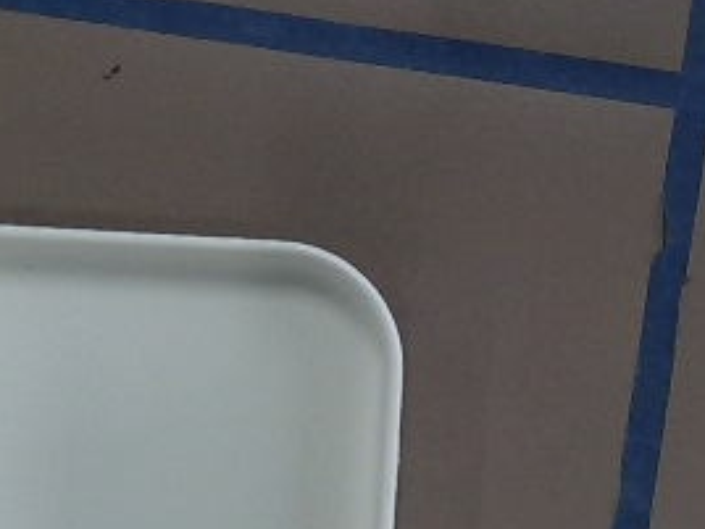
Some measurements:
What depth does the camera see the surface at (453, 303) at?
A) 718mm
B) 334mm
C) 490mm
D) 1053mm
B
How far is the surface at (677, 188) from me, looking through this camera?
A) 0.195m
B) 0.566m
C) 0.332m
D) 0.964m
C
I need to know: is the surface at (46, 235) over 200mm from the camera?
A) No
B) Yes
B
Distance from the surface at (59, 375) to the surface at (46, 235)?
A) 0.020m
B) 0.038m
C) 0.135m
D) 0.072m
B
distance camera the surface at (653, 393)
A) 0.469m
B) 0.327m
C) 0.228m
B
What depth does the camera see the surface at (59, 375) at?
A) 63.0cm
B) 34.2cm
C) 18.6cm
B
